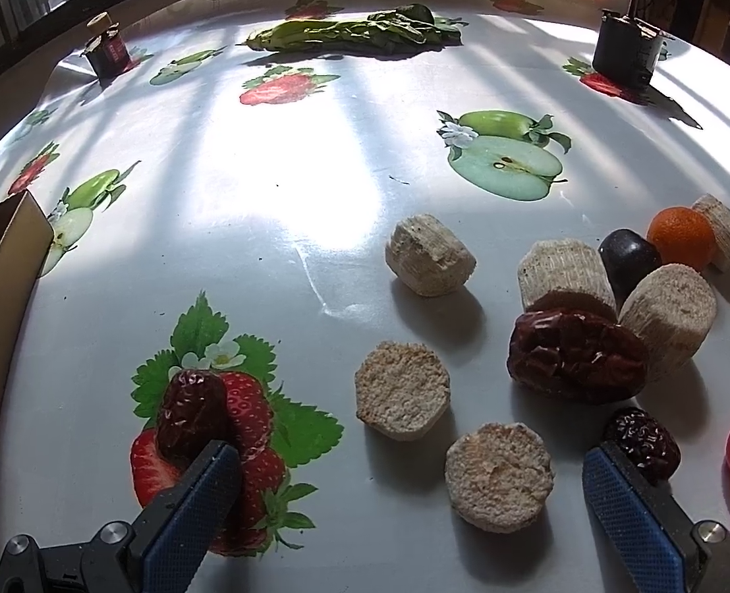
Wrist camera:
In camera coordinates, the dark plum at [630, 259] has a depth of 4.8 inches.
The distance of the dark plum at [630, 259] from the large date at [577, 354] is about 2.1 inches.
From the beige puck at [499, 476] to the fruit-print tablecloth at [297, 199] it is 5.6 inches.
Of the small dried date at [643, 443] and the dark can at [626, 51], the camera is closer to the small dried date.
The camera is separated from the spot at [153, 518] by 2.8 inches.
